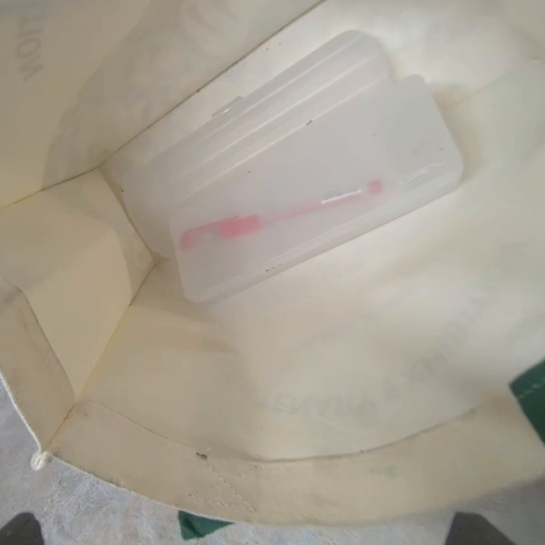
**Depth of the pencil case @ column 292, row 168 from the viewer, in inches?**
11.1 inches

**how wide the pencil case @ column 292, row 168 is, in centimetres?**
12.0 centimetres

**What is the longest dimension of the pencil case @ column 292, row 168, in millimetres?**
193 millimetres

